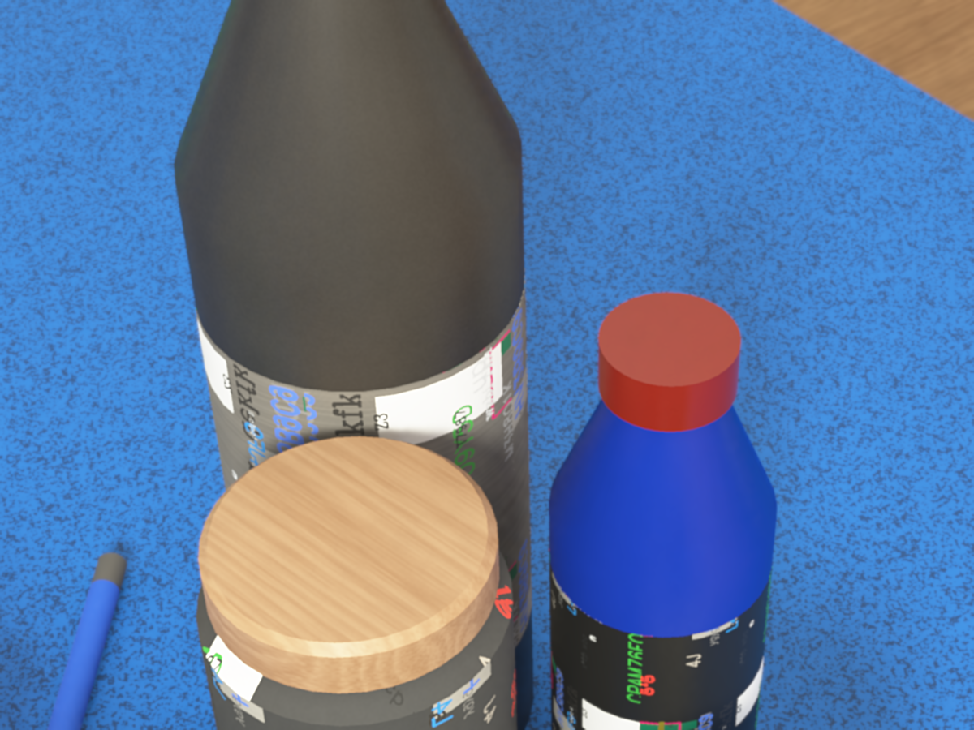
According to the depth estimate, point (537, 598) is 589 mm from the camera.
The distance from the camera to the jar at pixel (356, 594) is 402 mm.
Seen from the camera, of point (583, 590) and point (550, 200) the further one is point (550, 200).
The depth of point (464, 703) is 414 mm.
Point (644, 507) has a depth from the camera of 434 mm.
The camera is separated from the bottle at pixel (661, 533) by 435 mm.
